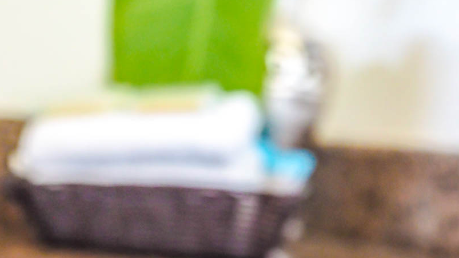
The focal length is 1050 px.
Question: From the camera, how far is the stacked towel at (x=149, y=146)? Tell me briefly.
Answer: Maybe 31.6 in.

Question: So how long's the stacked towel at (x=149, y=146)? Tell me briefly.
Answer: 7.5 in.

Question: Find the depth of the dark wicker basket at (x=157, y=219). Tell me briefly.
Answer: The dark wicker basket at (x=157, y=219) sits about 32.7 in away.

